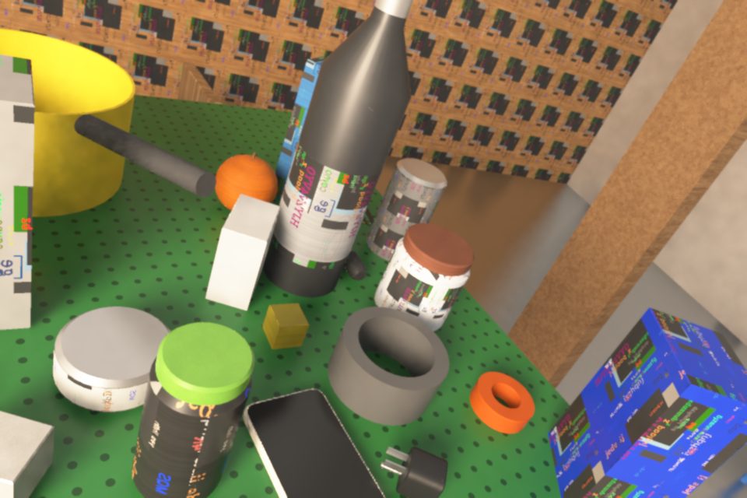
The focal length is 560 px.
Depth reading at the plug at <418, 473>? (in inches)
=> 17.0 inches
What's the length of the vector from the box at <242, 251> to the can at <405, 204>? (in inches)
=> 9.0 inches
At what distance from the camera does the box at <242, 251> appear? (in inches)
=> 20.4 inches
How far does the camera sit from the spot at <322, 476>? (in inches)
=> 16.8 inches
What is the depth value of the can at <405, 204>? (in inches)
=> 26.4 inches
